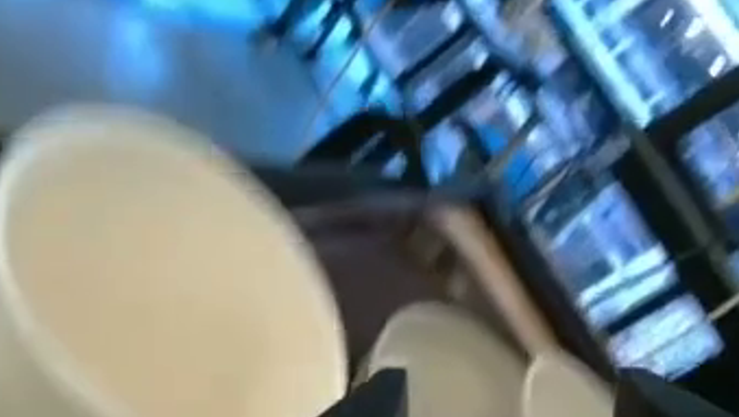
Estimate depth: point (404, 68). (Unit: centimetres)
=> I'd estimate 338.0 cm.
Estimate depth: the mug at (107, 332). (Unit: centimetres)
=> 16.0 cm from the camera.
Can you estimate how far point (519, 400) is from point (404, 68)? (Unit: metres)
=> The distance is about 3.191 m.
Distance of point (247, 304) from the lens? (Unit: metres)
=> Around 0.176 m.
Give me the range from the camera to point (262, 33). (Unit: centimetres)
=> It's about 280.2 cm away.
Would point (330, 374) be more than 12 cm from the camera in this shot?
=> Yes
